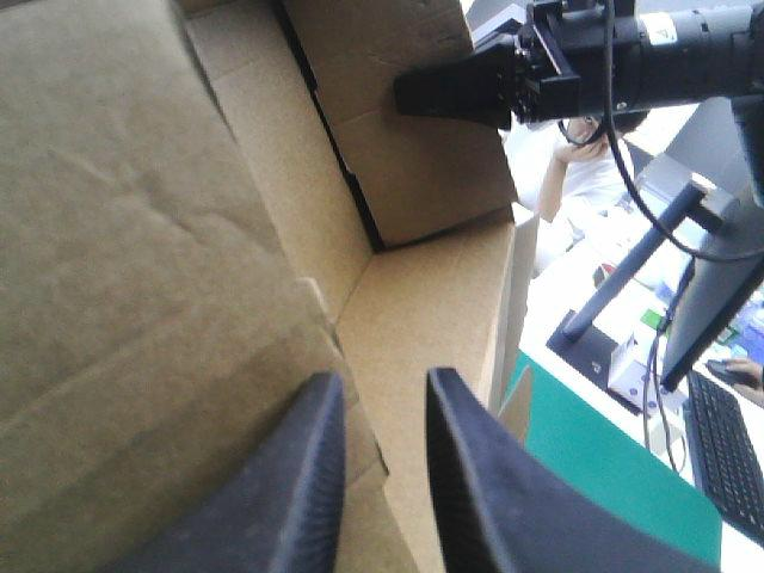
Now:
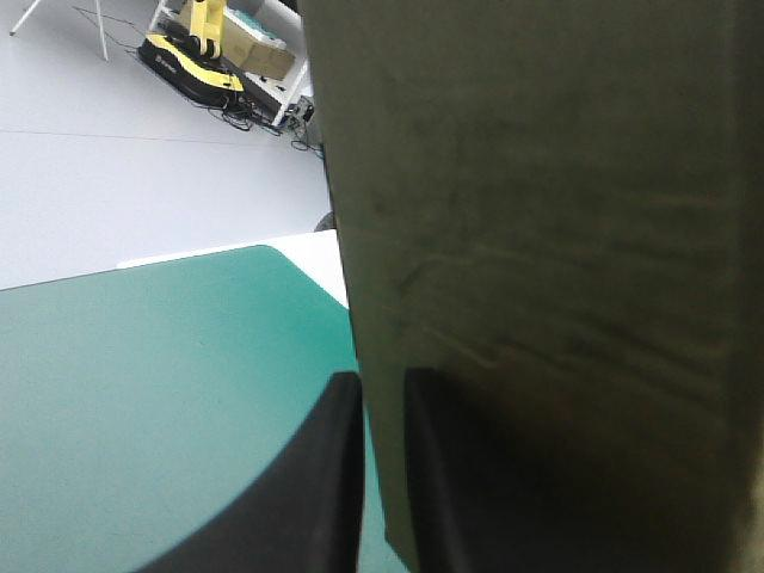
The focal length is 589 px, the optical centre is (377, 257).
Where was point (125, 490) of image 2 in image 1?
hidden
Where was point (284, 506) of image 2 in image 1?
on the gripper
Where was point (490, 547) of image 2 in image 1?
on the gripper
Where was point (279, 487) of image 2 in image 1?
on the gripper
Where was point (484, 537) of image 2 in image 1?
on the gripper
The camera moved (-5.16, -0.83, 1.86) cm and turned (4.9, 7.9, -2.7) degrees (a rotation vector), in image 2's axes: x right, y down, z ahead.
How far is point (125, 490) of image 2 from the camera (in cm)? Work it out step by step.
In image 1: hidden, so can't triangulate
Estimated depth ≈ 47.1 cm
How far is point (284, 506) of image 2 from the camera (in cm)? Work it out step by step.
In image 1: it moves with the camera, so can't triangulate
Estimated depth ≈ 7.2 cm
